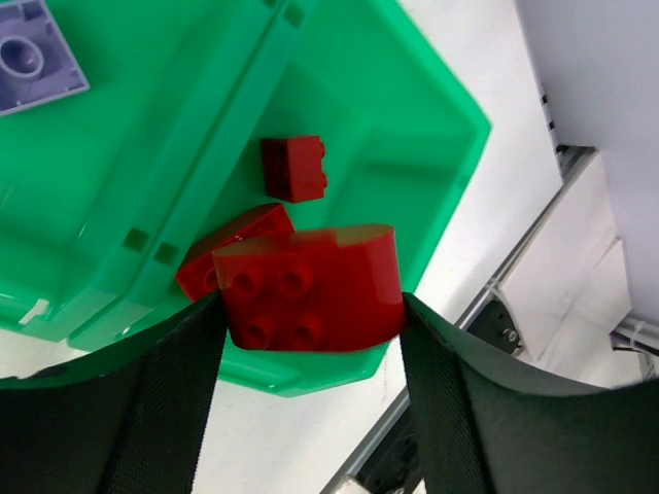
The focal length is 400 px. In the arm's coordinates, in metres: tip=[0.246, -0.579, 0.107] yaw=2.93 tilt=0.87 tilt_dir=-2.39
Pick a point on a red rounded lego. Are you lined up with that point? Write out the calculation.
Red rounded lego: pixel (309, 286)
Spot straight below the gripper: (312, 297)
Gap right in the picture ≈ -0.019 m
Gap up in the picture ≈ 0.015 m
Picture right, in the arm's axes = (cos(yaw), sin(yaw)) = (cos(2.93), sin(2.93)) = (-0.978, 0.210)
Picture up, in the arm's axes = (-sin(yaw), cos(yaw)) = (-0.210, -0.978)
Move = gap right * picture right + gap up * picture up = -0.019 * (-0.978, 0.210) + 0.015 * (-0.210, -0.978) = (0.015, -0.019) m
Goal = tip + move = (0.246, -0.579) + (0.015, -0.019) = (0.261, -0.598) m
Distance to move = sqrt(0.015^2 + (-0.019)^2) = 0.024 m
Lined up (within 0.02 m)? 0.024 >= 0.02, so no
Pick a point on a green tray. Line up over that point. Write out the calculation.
Green tray: pixel (422, 124)
Spot straight below the gripper: (312, 297)
Gap right in the picture ≈ 0.082 m
Gap up in the picture ≈ 0.069 m
Picture right, in the arm's axes = (cos(yaw), sin(yaw)) = (cos(2.93), sin(2.93)) = (-0.978, 0.210)
Picture up, in the arm's axes = (-sin(yaw), cos(yaw)) = (-0.210, -0.978)
Move = gap right * picture right + gap up * picture up = 0.082 * (-0.978, 0.210) + 0.069 * (-0.210, -0.978) = (-0.095, -0.050) m
Goal = tip + move = (0.246, -0.579) + (-0.095, -0.050) = (0.151, -0.629) m
Distance to move = sqrt((-0.095)^2 + (-0.050)^2) = 0.107 m
Already lined up (within 0.02 m)? 0.107 >= 0.02, so no
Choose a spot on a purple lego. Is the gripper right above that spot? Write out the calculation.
Purple lego: pixel (31, 62)
Spot straight below the gripper: (312, 297)
Gap right in the picture ≈ -0.078 m
Gap up in the picture ≈ 0.083 m
Picture right, in the arm's axes = (cos(yaw), sin(yaw)) = (cos(2.93), sin(2.93)) = (-0.978, 0.210)
Picture up, in the arm's axes = (-sin(yaw), cos(yaw)) = (-0.210, -0.978)
Move = gap right * picture right + gap up * picture up = -0.078 * (-0.978, 0.210) + 0.083 * (-0.210, -0.978) = (0.059, -0.098) m
Goal = tip + move = (0.246, -0.579) + (0.059, -0.098) = (0.305, -0.677) m
Distance to move = sqrt(0.059^2 + (-0.098)^2) = 0.114 m
Lined up (within 0.02 m)? 0.114 >= 0.02, so no
